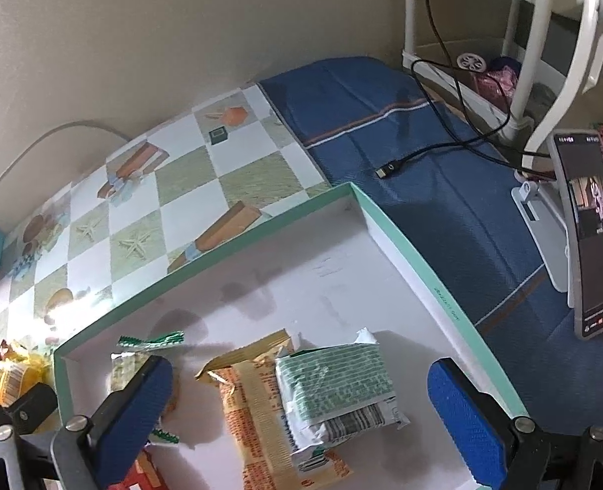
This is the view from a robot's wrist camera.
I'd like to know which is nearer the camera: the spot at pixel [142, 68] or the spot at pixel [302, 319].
spot at pixel [302, 319]
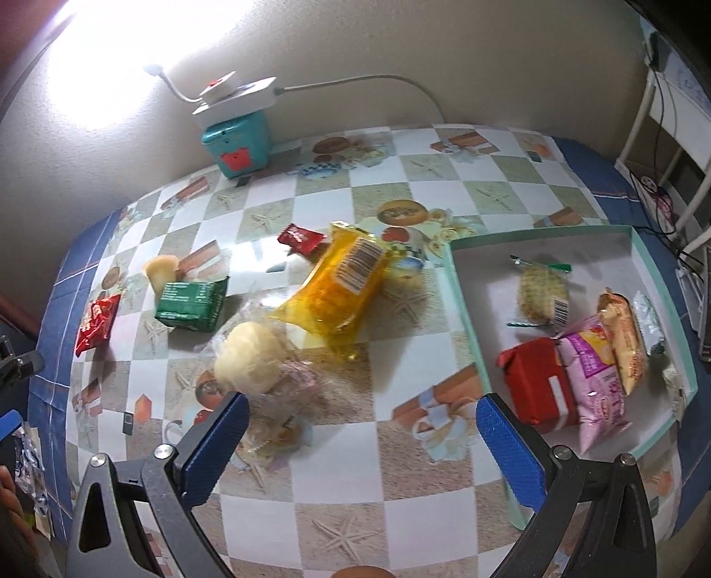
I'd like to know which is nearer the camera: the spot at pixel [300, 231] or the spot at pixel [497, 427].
spot at pixel [497, 427]
